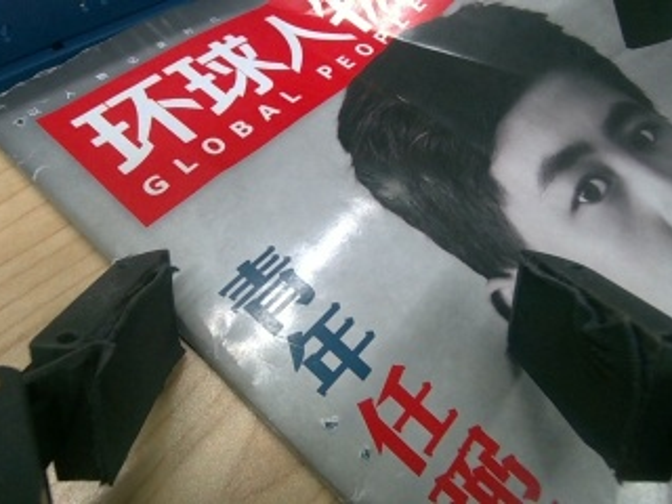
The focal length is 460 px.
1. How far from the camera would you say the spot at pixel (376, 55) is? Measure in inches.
6.1 inches.
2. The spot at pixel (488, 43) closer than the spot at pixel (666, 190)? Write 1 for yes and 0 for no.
0
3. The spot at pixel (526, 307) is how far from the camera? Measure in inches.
3.5 inches.
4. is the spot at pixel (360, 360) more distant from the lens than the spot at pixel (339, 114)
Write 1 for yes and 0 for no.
0
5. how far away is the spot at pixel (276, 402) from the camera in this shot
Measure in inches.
3.8 inches.
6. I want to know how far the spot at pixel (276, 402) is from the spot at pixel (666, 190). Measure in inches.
5.1 inches.
